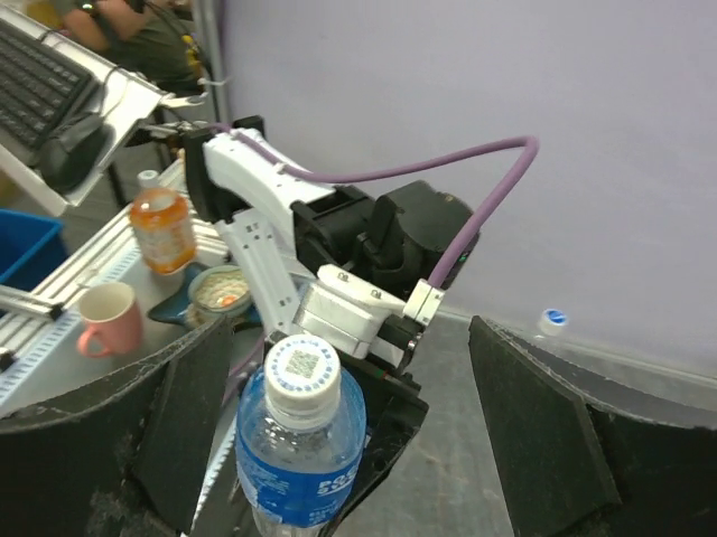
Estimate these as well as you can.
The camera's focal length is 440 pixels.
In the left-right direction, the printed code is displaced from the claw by 1.9 cm to the left.
